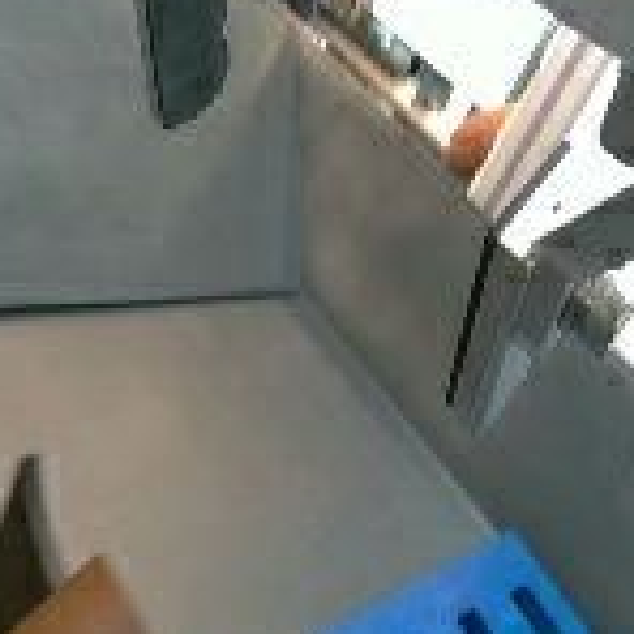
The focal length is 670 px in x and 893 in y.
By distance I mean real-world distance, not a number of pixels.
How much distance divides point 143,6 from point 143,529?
22.9 cm

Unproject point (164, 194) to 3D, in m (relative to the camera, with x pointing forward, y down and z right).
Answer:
(0.500, -0.068, -0.114)

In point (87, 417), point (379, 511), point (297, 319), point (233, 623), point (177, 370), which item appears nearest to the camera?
point (233, 623)

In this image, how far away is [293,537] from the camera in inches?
15.91

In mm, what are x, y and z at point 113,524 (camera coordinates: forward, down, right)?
(329, 78, -102)

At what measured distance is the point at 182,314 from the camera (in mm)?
497

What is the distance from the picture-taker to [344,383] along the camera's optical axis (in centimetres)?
57.9

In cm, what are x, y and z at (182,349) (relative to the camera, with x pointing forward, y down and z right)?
(46.7, 1.7, -9.5)

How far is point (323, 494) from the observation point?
1.484 feet

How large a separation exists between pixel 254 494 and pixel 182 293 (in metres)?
0.151

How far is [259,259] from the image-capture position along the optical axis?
595 millimetres

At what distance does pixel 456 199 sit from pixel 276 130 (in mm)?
173

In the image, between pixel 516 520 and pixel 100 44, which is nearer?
pixel 100 44

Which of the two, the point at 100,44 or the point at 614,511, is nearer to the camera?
the point at 100,44

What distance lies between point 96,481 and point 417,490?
0.911 ft

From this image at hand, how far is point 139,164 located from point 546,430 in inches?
14.18

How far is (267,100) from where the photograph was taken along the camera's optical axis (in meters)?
0.627

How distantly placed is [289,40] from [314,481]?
1.165 ft

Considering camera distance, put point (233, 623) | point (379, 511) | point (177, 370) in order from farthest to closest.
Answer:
1. point (379, 511)
2. point (177, 370)
3. point (233, 623)

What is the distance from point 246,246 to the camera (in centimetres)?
58.1

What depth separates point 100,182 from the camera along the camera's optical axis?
17.62 inches

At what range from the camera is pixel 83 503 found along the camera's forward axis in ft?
1.070

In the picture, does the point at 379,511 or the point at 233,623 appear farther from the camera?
the point at 379,511
